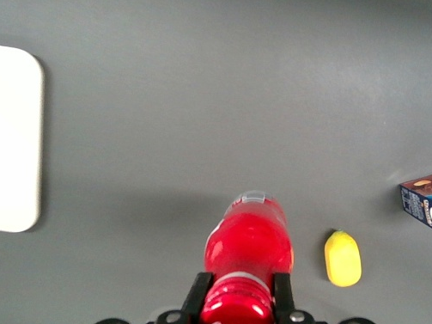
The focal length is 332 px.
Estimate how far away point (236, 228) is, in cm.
17.6
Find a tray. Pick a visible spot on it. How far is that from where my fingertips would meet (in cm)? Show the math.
Where the fingertips would meet: at (239, 291), depth ≈ 15.5 cm
Tray: at (6, 133), depth ≈ 48.1 cm
Ahead = object depth - fingertip depth = 48.1 - 15.5 = 32.6 cm
Right of the fingertips ≈ -36.3 cm
Down from the fingertips ≈ -11.8 cm
Distance = √(ahead² + right² + down²) = √(32.6² + (-36.3)² + (-11.8)²) = 50.2 cm
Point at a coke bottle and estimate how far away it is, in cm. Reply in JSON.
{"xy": [248, 244], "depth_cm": 16.4}
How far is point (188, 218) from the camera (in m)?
0.50
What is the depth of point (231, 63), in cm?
46.6
